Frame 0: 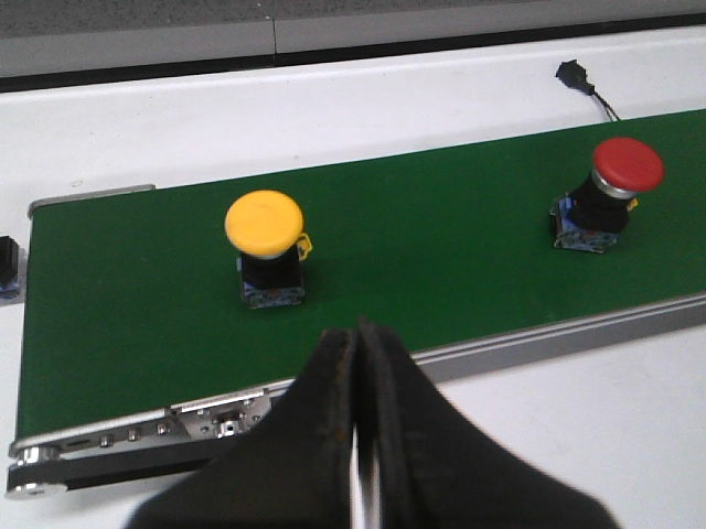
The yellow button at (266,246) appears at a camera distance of 26.4 cm.
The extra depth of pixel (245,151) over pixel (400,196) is 10.0 cm.
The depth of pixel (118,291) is 32.1 cm.
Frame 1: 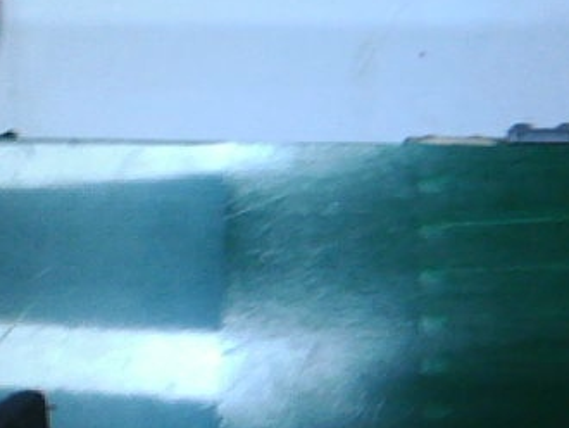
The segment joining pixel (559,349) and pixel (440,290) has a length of 4.0 cm.
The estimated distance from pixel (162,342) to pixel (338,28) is 16.0 cm.
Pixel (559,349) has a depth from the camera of 25.5 cm.
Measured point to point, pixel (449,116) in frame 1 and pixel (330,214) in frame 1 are 9.9 cm apart.
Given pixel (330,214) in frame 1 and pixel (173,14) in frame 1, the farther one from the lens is pixel (173,14) in frame 1.
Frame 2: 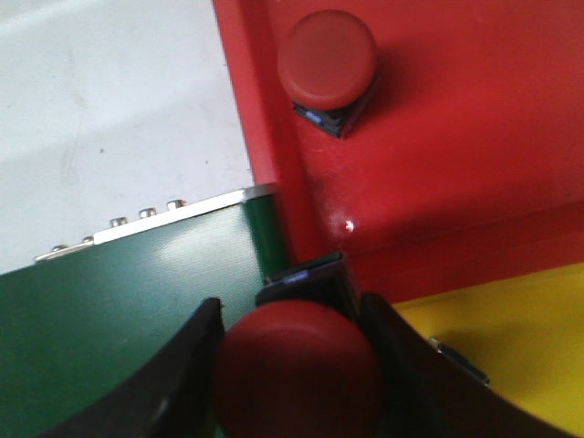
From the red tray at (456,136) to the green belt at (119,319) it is 18.7 cm.
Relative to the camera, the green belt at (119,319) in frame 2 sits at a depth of 19.5 cm.
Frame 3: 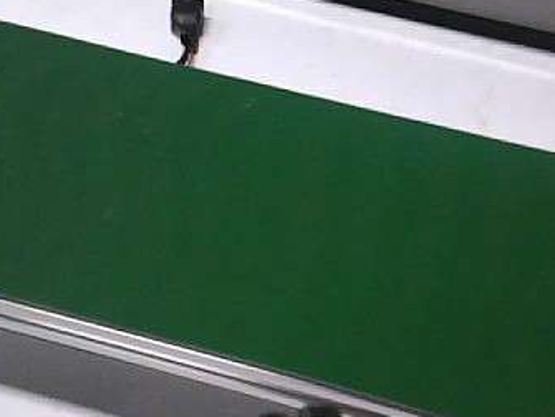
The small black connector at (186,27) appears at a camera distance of 51.3 cm.
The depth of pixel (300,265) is 32.2 cm.
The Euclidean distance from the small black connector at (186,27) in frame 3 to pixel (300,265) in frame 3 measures 24.2 cm.
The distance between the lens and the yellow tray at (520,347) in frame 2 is 23.3 cm.
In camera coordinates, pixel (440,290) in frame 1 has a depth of 26.4 cm.
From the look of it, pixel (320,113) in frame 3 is 38.0 cm from the camera.
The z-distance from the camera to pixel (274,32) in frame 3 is 53.2 cm.
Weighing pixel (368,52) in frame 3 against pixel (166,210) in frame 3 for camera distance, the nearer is pixel (166,210) in frame 3.
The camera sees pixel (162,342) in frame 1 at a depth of 27.3 cm.
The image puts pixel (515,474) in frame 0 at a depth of 6.6 cm.
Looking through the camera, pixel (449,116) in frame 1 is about 34.6 cm away.
